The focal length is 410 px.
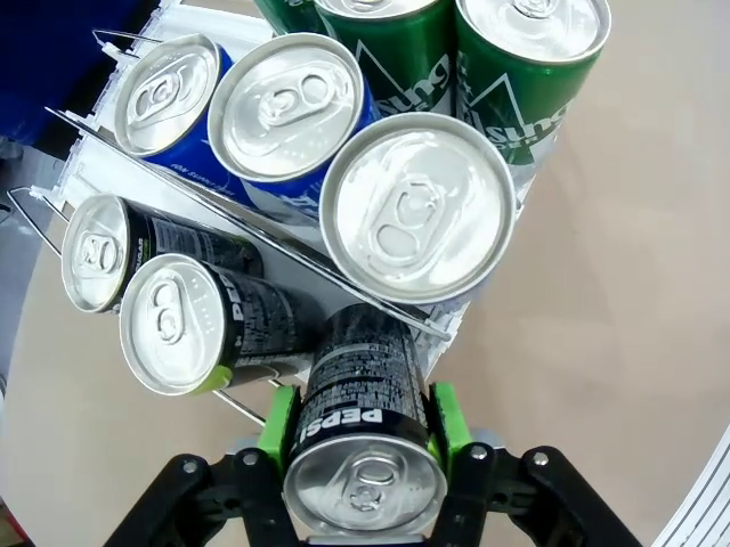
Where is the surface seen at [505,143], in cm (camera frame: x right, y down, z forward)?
(6.0, -5.8, 16.6)

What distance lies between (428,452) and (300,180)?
0.09 meters

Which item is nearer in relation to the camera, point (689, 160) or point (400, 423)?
point (400, 423)

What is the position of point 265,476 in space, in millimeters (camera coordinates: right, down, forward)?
(-26, 51, 95)

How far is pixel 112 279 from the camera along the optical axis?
141 millimetres

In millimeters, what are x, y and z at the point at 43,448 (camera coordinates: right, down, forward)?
(-347, 185, 312)

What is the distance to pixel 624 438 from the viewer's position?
0.21 m

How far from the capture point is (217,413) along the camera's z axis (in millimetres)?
270

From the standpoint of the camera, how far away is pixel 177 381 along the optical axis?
5.14 inches

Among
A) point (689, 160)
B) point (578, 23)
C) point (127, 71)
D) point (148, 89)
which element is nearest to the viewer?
point (578, 23)

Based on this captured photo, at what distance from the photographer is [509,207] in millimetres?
102

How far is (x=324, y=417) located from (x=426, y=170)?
0.245 feet

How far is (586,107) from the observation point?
231 mm

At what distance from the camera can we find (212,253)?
0.628ft

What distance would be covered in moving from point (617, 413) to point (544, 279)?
0.10m

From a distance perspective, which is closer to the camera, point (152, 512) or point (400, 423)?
point (152, 512)

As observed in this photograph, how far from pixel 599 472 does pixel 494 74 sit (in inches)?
9.52

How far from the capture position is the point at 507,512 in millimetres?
98

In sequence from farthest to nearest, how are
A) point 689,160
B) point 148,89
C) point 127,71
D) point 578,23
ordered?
point 127,71 → point 689,160 → point 148,89 → point 578,23

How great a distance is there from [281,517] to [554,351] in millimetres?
198

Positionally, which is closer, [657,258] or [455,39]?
[455,39]

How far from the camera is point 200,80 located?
0.13 meters

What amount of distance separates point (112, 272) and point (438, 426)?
135 millimetres
